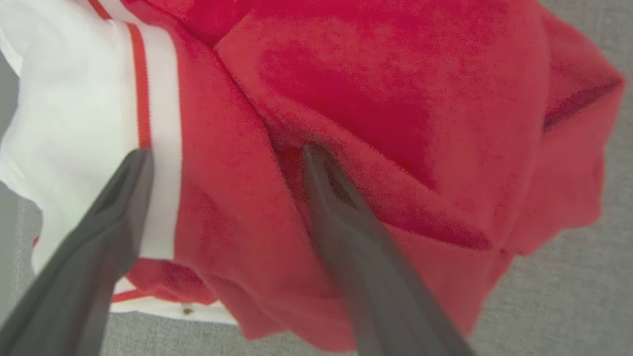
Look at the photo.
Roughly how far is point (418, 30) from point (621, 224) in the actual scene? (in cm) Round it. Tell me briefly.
The distance is about 11 cm.

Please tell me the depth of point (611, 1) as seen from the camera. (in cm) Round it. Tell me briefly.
Roughly 14 cm from the viewpoint.

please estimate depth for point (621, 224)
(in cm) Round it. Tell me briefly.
That's 15 cm.

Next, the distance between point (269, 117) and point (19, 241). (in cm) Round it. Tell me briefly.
About 16 cm.

